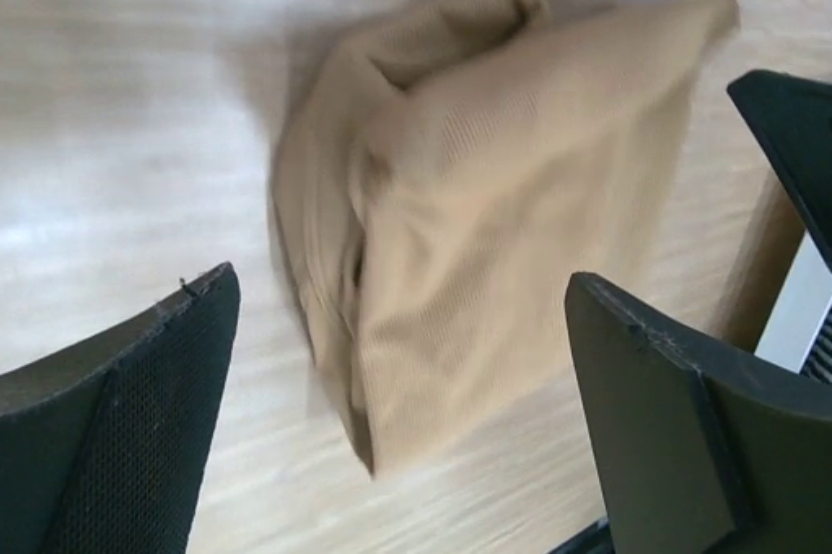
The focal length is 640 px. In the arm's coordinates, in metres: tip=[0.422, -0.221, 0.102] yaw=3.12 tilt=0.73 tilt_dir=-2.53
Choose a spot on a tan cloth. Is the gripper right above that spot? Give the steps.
Tan cloth: pixel (476, 153)
Spot straight below the gripper: (255, 159)
Offset right in the picture ≈ 0.047 m
Offset up in the picture ≈ 0.009 m
Picture right, in the arm's axes = (cos(yaw), sin(yaw)) = (cos(3.12), sin(3.12)) = (-1.000, 0.022)
Picture up, in the arm's axes = (-sin(yaw), cos(yaw)) = (-0.022, -1.000)
Move = offset right × picture right + offset up × picture up = 0.047 × (-1.000, 0.022) + 0.009 × (-0.022, -1.000) = (-0.047, -0.008) m
Target = tip + move = (0.422, -0.221) + (-0.047, -0.008) = (0.375, -0.229) m
Length of the move = √((-0.047)² + (-0.008)²) = 0.048 m
Lined up (within 0.02 m)? 0.048 ≥ 0.02, so no
